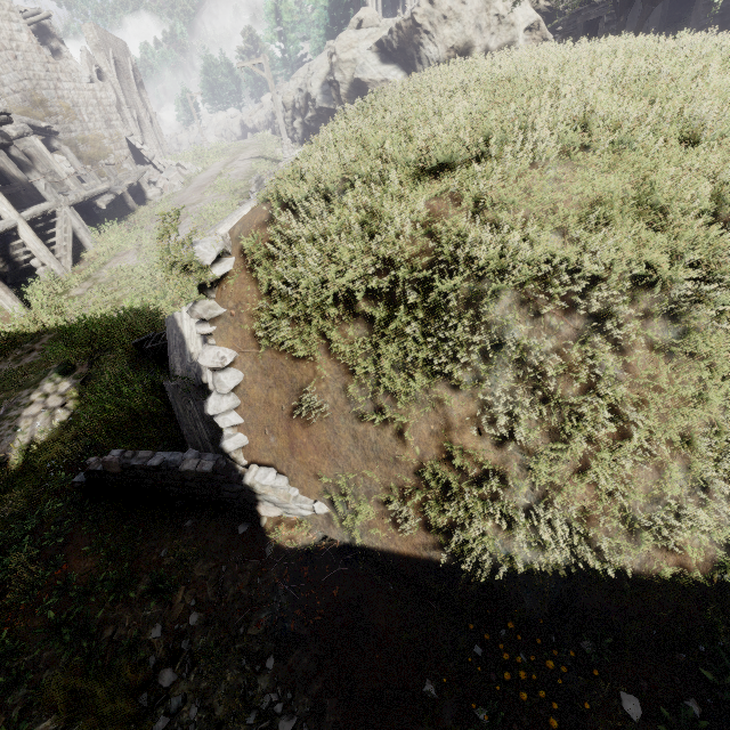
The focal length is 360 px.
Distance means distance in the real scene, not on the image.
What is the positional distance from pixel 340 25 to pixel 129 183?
125 ft

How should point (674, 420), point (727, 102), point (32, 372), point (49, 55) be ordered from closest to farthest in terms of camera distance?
point (674, 420)
point (727, 102)
point (32, 372)
point (49, 55)

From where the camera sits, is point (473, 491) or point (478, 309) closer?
point (478, 309)

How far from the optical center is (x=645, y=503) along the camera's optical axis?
9.16ft

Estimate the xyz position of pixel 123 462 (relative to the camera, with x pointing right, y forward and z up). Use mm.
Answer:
(-2972, 4496, -1201)

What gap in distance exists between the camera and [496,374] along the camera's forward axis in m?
2.90

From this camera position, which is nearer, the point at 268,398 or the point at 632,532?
the point at 632,532

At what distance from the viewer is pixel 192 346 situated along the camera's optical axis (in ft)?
22.0

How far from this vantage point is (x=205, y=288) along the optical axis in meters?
3.50

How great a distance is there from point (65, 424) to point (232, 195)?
13.6 meters

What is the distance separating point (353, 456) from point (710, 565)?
9.48ft

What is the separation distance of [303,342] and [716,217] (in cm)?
332

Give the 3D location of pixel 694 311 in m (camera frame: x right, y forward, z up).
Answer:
(2.29, 2.54, 0.37)

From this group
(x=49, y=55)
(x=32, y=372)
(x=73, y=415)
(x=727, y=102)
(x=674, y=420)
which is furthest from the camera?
(x=49, y=55)

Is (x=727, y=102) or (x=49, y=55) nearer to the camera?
(x=727, y=102)

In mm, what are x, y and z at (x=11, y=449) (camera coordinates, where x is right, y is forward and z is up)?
(-5531, 5719, -1331)

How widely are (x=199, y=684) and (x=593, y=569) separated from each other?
11.8 ft

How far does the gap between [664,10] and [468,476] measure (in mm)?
22431

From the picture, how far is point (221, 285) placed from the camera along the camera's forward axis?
3.54 m

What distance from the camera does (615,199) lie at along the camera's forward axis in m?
2.72

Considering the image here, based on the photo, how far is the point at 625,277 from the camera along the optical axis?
258cm

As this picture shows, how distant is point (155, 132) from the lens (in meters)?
33.4

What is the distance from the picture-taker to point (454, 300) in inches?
111
